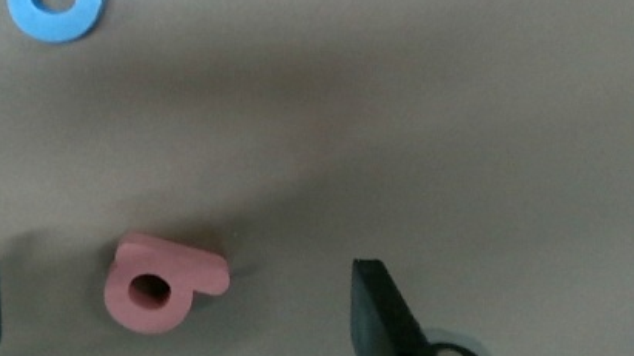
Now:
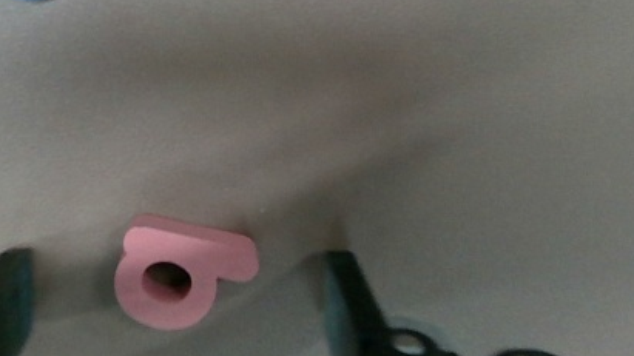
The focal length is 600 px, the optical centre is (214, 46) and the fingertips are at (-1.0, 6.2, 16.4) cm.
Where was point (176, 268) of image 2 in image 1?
[158, 280]
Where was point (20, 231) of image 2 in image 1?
[24, 240]
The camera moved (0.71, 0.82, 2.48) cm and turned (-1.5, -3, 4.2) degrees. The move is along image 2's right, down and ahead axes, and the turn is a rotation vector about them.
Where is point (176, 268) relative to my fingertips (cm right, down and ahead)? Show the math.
Match in image 1: (158, 280)
Lens distortion: small
With the camera's turn undone = (158, 280) rotated by (1.5, 3, -4.2) degrees = (206, 264)
Shift in x = 206 − 176 = 30 px
Pixels from centre = 206 − 214 = -8 px
Depth = (focal length × move right − pixels from centre × move ahead) ÷ shift = (600 × 0.71 − (-8) × 2.48) ÷ 30 = (426 − (-19.84)) ÷ 30 = 445.84 ÷ 30 = 14.9 cm
Right of the camera = (x − centre x) × depth ÷ focal length = (176 − 214) × 14.9 ÷ 600 = -0.9 cm
Down from the camera = (y − centre y) × depth ÷ focal length = (268 − 46) × 14.9 ÷ 600 = 5.5 cm
Offset = (right, down, depth) − fingertips = (-0.9, 5.5, 14.9) − (-1.0, 6.2, 16.4) = (0.1, -0.7, -1.5) cm
Would the fingertips close on that exact spot? yes
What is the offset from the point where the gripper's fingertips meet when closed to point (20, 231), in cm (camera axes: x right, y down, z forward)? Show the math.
Match in image 1: (24, 240)
Lens distortion: small
With the camera's turn undone = (24, 240) rotated by (1.5, 3, -4.2) degrees = (73, 232)
Shift in x = 73 − 20 = 53 px
Pixels from centre = 73 − 214 = -141 px
Depth = (focal length × move right − pixels from centre × move ahead) ÷ shift = (600 × 0.71 − (-141) × 2.48) ÷ 53 = (426 − (-349.68)) ÷ 53 = 775.68 ÷ 53 = 14.6 cm
Right of the camera = (x − centre x) × depth ÷ focal length = (20 − 214) × 14.6 ÷ 600 = -4.7 cm
Down from the camera = (y − centre y) × depth ÷ focal length = (231 − 46) × 14.6 ÷ 600 = 4.5 cm
Offset = (right, down, depth) − fingertips = (-4.7, 4.5, 14.6) − (-1.0, 6.2, 16.4) = (-3.7, -1.7, -1.8) cm
Would the fingertips close on that exact spot? no
